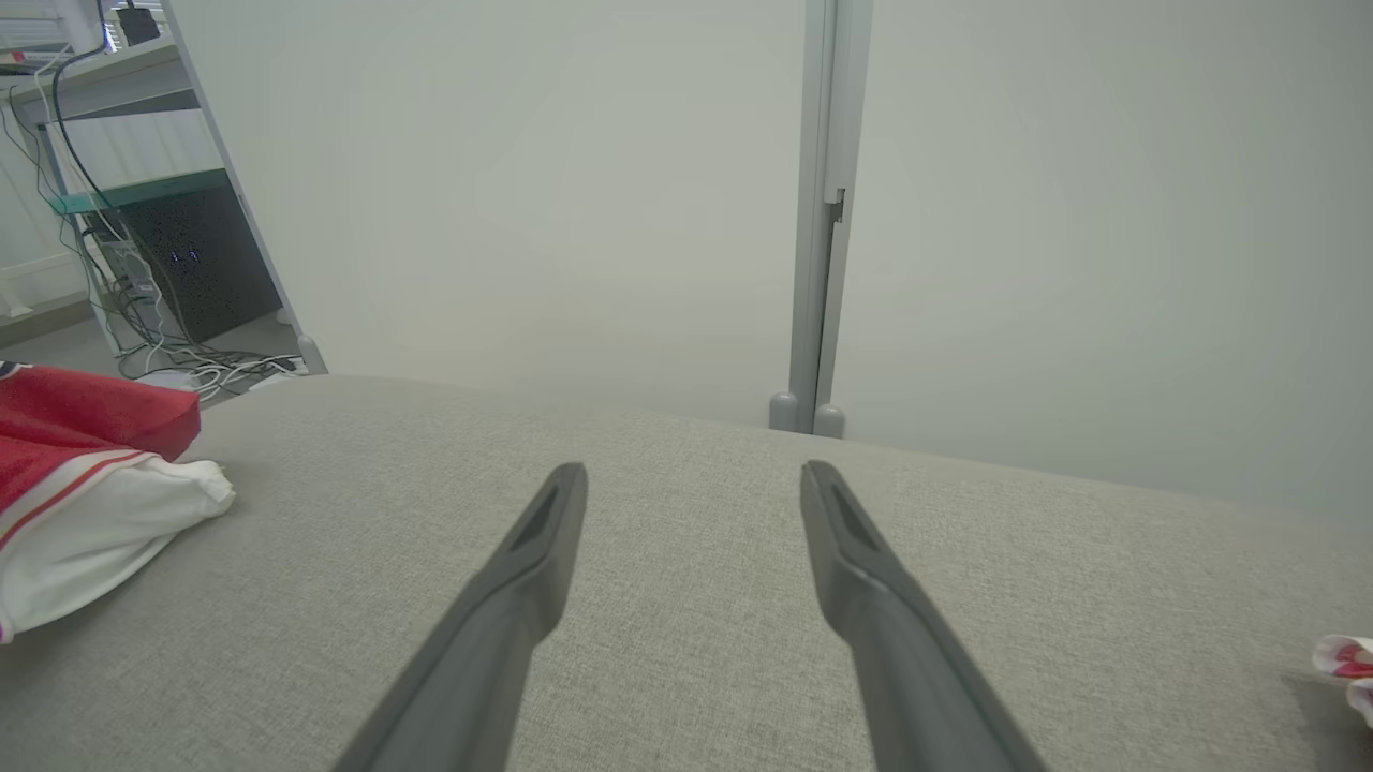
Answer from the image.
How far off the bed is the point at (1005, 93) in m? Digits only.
0.241
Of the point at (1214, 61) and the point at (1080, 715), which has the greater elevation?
point at (1214, 61)
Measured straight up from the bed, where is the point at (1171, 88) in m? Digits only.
0.245
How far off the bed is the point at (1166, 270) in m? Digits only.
0.091
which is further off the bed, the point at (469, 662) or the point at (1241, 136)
point at (1241, 136)
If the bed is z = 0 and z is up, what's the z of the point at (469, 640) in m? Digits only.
0.148
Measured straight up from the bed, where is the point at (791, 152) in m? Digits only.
0.193
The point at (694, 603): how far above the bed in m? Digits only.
0.000
